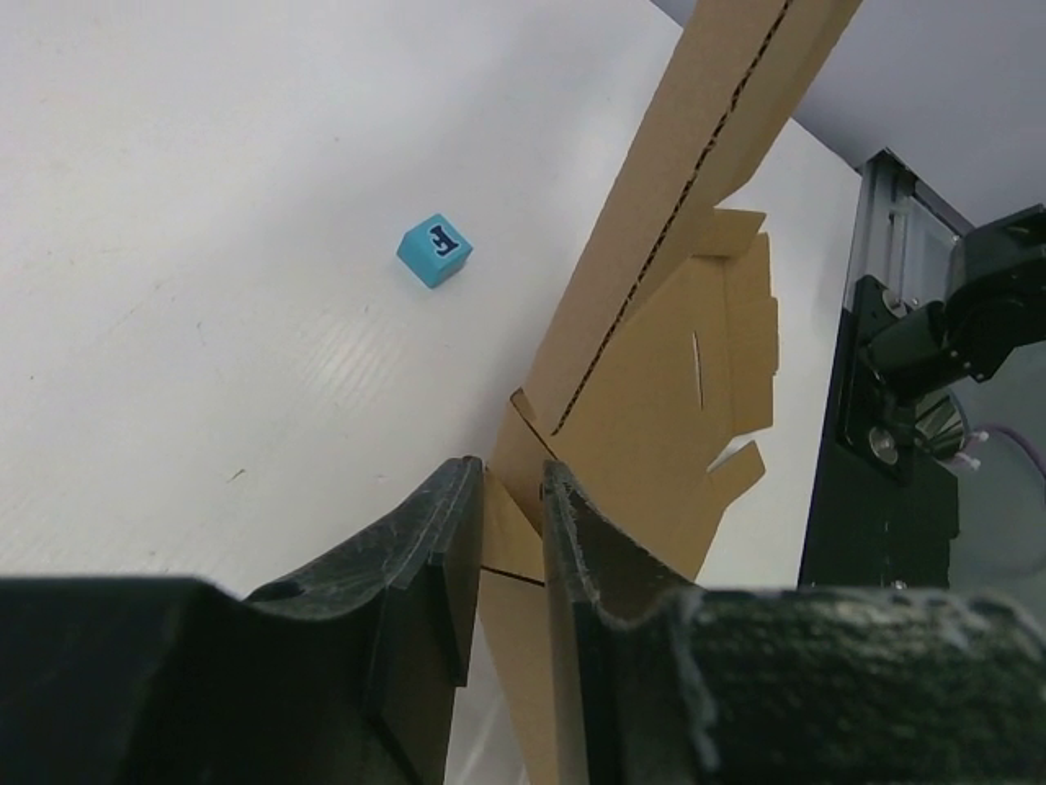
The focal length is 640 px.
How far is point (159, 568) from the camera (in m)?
0.250
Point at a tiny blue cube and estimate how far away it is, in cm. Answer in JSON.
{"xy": [433, 249], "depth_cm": 35.1}
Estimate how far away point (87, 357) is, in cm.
27.0
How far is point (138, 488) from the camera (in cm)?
25.8
